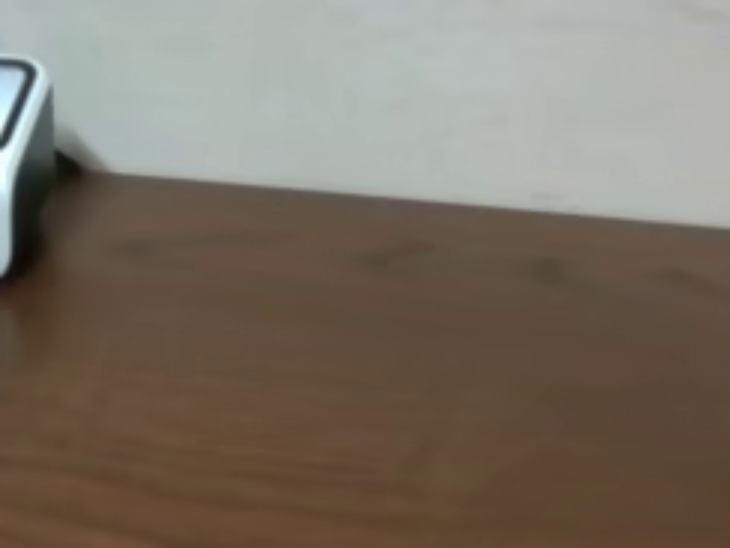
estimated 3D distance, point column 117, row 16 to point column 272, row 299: 21 cm
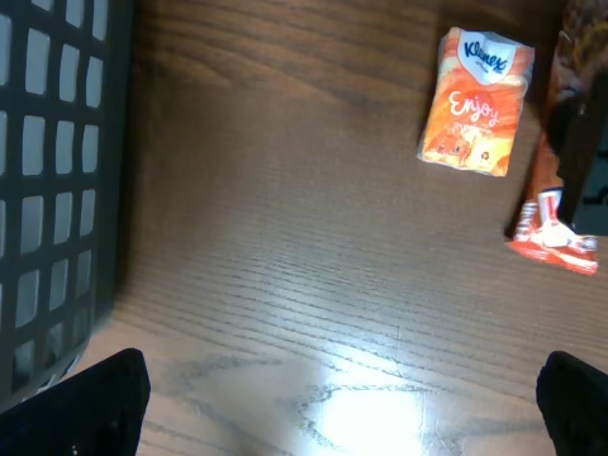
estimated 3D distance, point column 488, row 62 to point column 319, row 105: 10 cm
